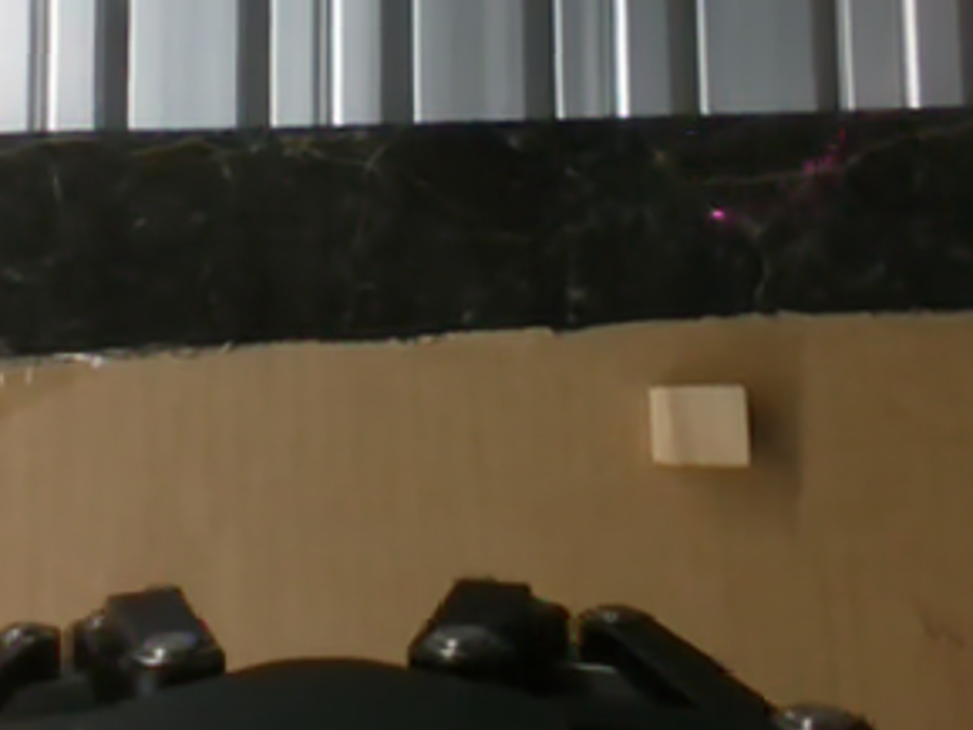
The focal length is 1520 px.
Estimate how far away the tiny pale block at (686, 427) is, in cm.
37.2
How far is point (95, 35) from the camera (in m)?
0.423
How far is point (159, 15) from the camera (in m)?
0.424
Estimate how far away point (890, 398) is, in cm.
40.3
